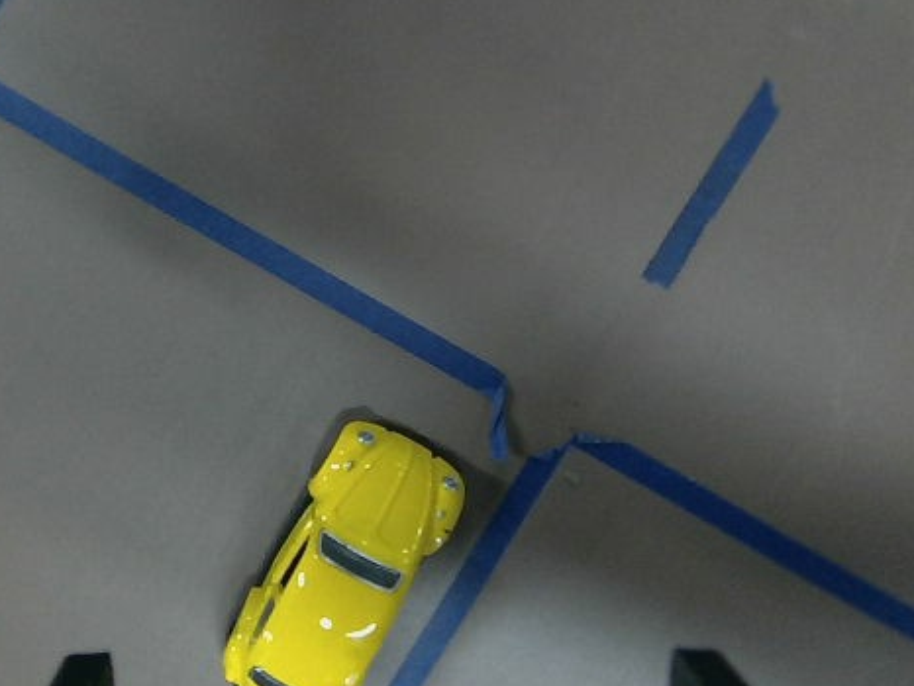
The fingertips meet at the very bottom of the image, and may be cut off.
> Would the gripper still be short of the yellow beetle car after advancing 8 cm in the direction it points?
yes
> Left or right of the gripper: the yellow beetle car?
left
